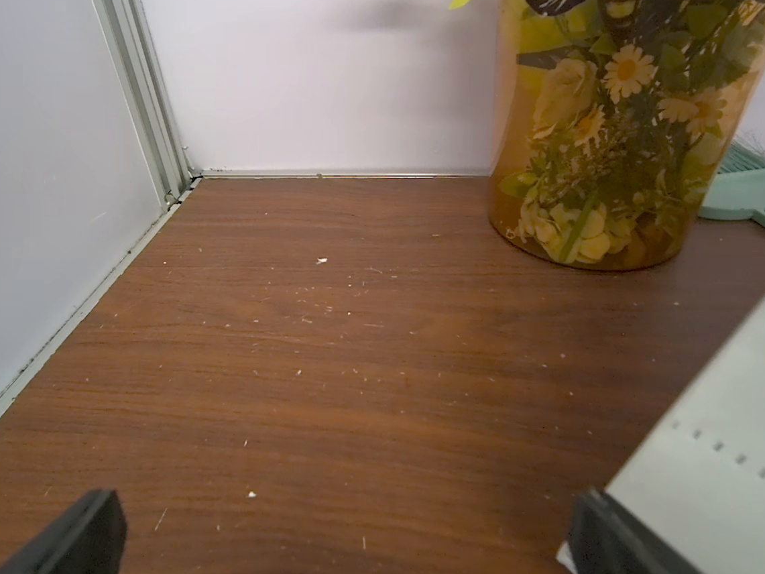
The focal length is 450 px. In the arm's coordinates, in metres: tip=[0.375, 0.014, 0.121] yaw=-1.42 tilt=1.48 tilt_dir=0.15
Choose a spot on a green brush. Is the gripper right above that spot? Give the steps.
Green brush: at (753, 194)
Spot straight below the gripper: below the image
Offset right in the image ≈ 0.331 m
Offset up in the image ≈ 0.278 m
Image right, in the arm's axes = (cos(yaw), sin(yaw)) = (cos(-1.42), sin(-1.42)) = (0.150, -0.989)
Image up, in the arm's axes = (-sin(yaw), cos(yaw)) = (0.989, 0.150)
Move = offset right × image right + offset up × image up = 0.331 × (0.150, -0.989) + 0.278 × (0.989, 0.150) = (0.325, -0.286) m
New position = tip + move = (0.375, 0.014) + (0.325, -0.286) = (0.700, -0.272) m
Length of the move = √(0.325² + (-0.286)²) = 0.433 m
Lined up (within 0.02 m)? 0.433 ≥ 0.02, so no
